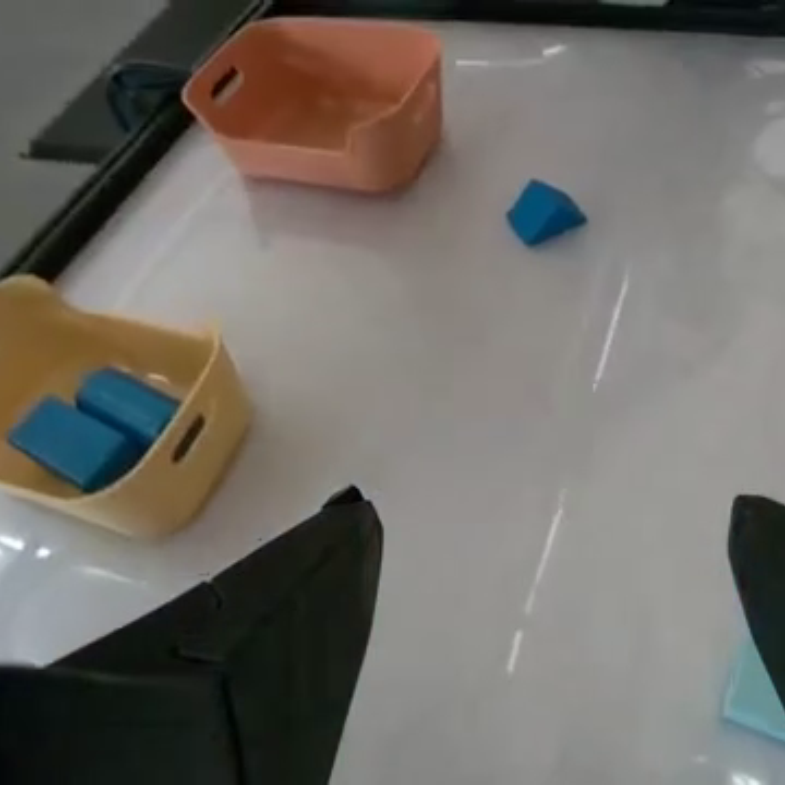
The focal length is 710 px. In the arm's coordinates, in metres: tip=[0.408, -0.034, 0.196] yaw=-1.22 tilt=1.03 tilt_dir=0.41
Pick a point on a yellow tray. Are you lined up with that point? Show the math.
Yellow tray: pixel (195, 437)
Spot straight below the gripper: (569, 772)
Offset right in the image: about -0.160 m
Offset up in the image: about 0.131 m
Image right, in the arm's axes = (cos(yaw), sin(yaw)) = (cos(-1.22), sin(-1.22)) = (0.344, -0.939)
Image up, in the arm's axes = (-sin(yaw), cos(yaw)) = (0.939, 0.344)
Move = offset right * image right + offset up * image up = -0.160 * (0.344, -0.939) + 0.131 * (0.939, 0.344) = (0.068, 0.195) m
Goal = tip + move = (0.408, -0.034) + (0.068, 0.195) = (0.476, 0.161) m
Length of the move = sqrt(0.068^2 + 0.195^2) = 0.207 m
Lined up (within 0.02 m)? 0.207 >= 0.02, so no
